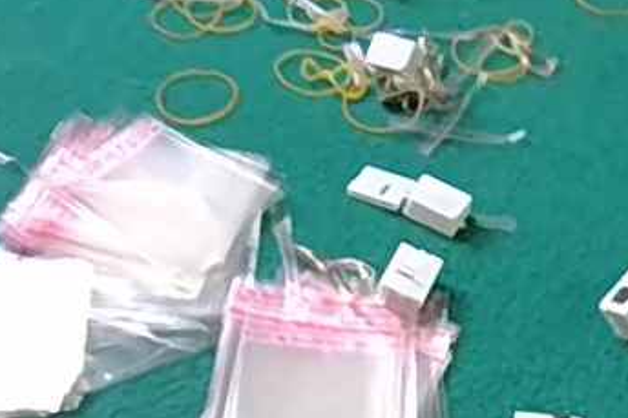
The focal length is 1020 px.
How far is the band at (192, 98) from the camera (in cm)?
53.6
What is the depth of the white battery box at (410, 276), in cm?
42.4
